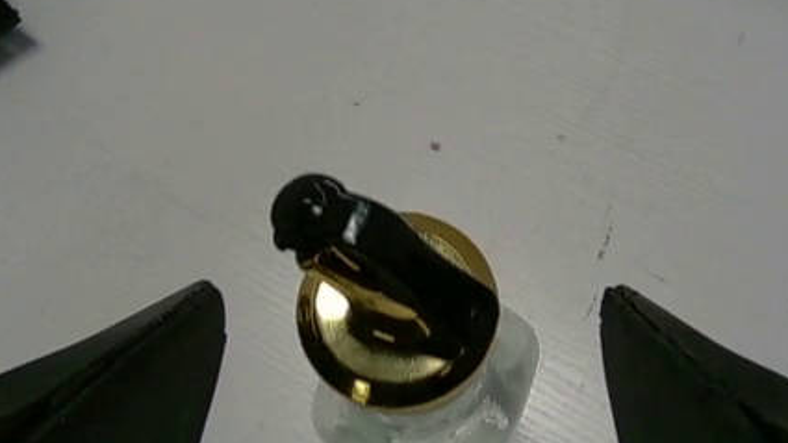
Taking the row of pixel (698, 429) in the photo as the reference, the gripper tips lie above it.
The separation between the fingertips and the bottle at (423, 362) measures 1.2 inches.
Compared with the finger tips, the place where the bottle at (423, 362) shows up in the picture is lower.
